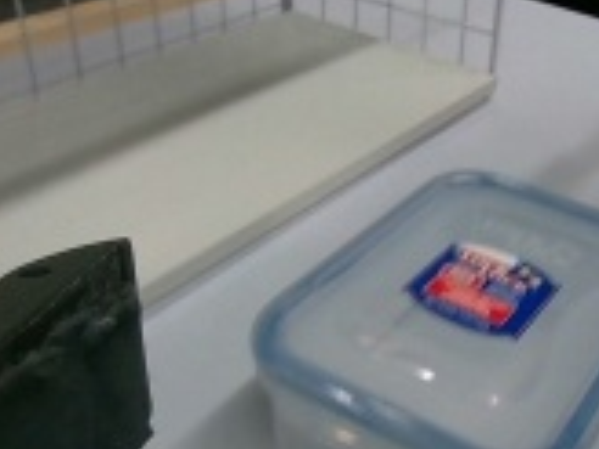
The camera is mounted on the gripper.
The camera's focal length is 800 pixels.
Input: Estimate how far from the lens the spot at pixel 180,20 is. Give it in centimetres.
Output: 50.9
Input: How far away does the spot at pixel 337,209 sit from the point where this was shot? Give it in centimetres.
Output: 35.5
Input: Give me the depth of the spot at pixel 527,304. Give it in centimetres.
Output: 21.5
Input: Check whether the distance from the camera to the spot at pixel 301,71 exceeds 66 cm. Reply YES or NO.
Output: NO
